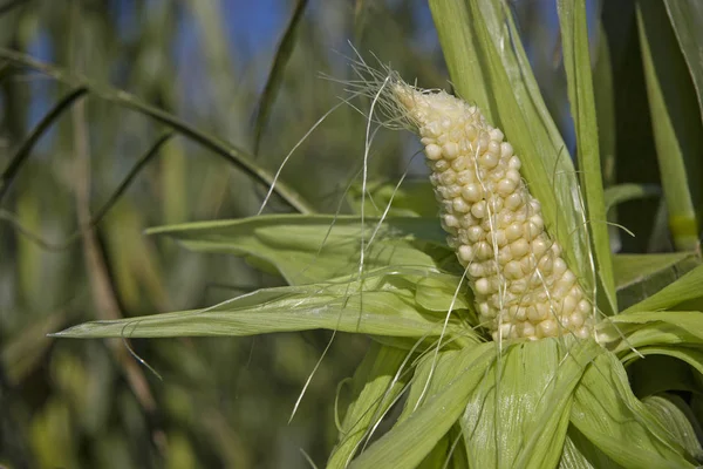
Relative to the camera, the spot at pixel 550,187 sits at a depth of fifty-one centimetres.
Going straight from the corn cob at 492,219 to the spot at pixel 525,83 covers seven centimetres.
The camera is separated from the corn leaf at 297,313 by forty-nine centimetres.
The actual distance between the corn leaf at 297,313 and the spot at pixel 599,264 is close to fourteen centimetres.
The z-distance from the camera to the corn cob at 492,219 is forty-eight centimetres.
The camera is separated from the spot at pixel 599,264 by fifty-one centimetres.
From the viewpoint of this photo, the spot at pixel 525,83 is fifty-two centimetres away.
